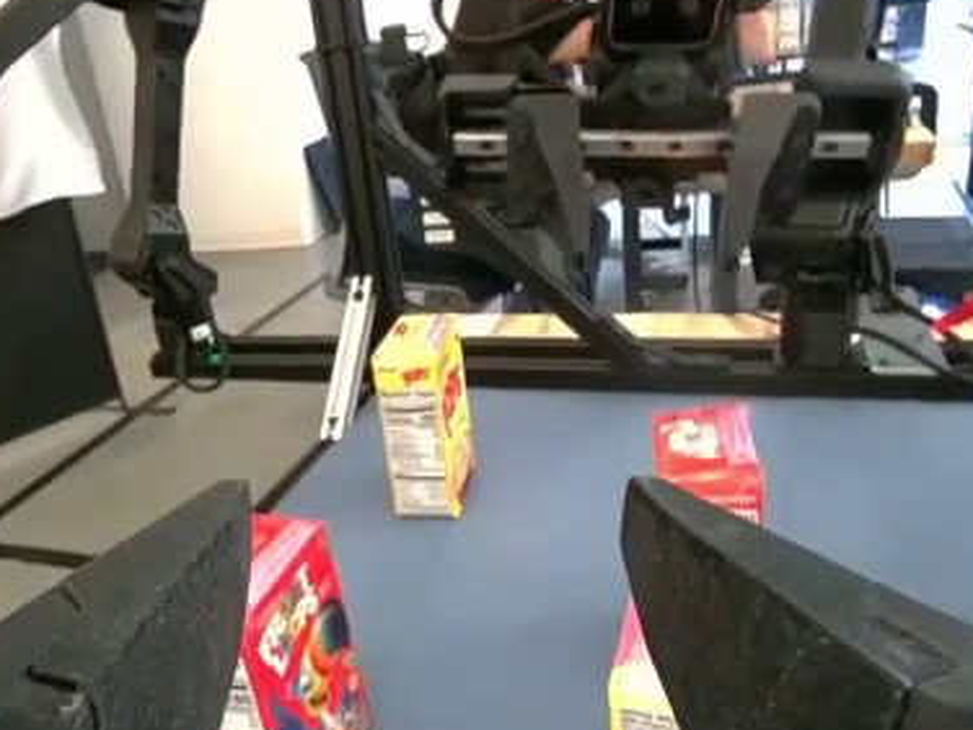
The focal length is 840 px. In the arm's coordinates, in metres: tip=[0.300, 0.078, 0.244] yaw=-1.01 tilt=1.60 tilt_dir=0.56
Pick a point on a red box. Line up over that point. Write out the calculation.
Red box: at (298, 707)
Spot straight below the gripper: below the image
Offset right in the image ≈ -0.068 m
Offset up in the image ≈ 0.183 m
Image right, in the arm's axes = (cos(yaw), sin(yaw)) = (cos(-1.01), sin(-1.01)) = (0.532, -0.847)
Image up, in the arm's axes = (-sin(yaw), cos(yaw)) = (0.847, 0.532)
Move = offset right · image right + offset up · image up = -0.068 · (0.532, -0.847) + 0.183 · (0.847, 0.532) = (0.119, 0.155) m
New position = tip + move = (0.300, 0.078) + (0.119, 0.155) = (0.419, 0.233) m
Length of the move = √(0.119² + 0.155²) = 0.195 m
Already lined up (within 0.02 m)? 0.195 ≥ 0.02, so no
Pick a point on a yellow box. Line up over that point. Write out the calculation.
Yellow box: at (415, 358)
Spot straight below the gripper: below the image
Offset right in the image ≈ -0.003 m
Offset up in the image ≈ 0.403 m
Image right, in the arm's axes = (cos(yaw), sin(yaw)) = (cos(-1.01), sin(-1.01)) = (0.532, -0.847)
Image up, in the arm's axes = (-sin(yaw), cos(yaw)) = (0.847, 0.532)
Move = offset right · image right + offset up · image up = -0.003 · (0.532, -0.847) + 0.403 · (0.847, 0.532) = (0.340, 0.217) m
New position = tip + move = (0.300, 0.078) + (0.340, 0.217) = (0.640, 0.295) m
Length of the move = √(0.340² + 0.217²) = 0.403 m
Already lined up (within 0.02 m)? 0.403 ≥ 0.02, so no
